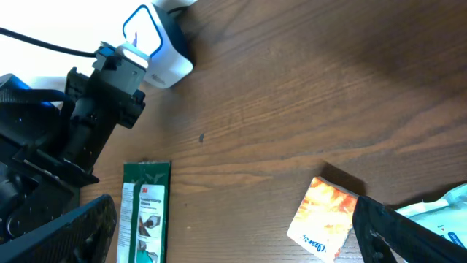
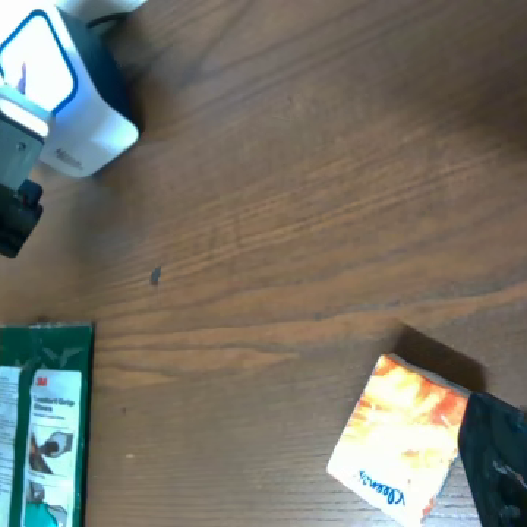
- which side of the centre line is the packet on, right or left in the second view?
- left
